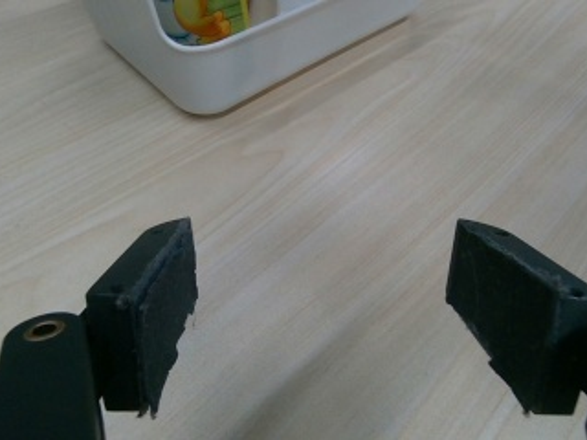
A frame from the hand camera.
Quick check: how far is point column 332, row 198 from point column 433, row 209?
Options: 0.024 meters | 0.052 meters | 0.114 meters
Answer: 0.052 meters
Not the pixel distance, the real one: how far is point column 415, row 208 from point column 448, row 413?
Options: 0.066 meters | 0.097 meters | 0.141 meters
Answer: 0.097 meters
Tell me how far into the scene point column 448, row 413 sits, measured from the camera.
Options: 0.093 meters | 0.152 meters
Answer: 0.152 meters
